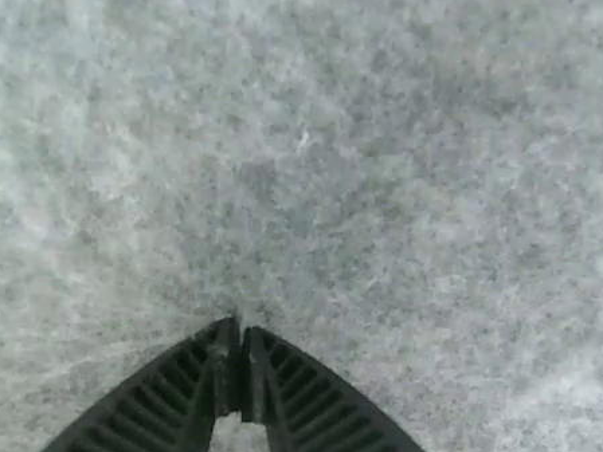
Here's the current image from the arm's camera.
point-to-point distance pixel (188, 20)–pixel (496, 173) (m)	0.065
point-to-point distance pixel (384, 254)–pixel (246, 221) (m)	0.028
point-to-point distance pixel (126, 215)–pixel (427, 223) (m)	0.059
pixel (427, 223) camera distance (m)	0.123
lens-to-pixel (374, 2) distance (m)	0.113
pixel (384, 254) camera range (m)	0.123
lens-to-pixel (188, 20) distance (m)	0.110
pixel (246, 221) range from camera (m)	0.119
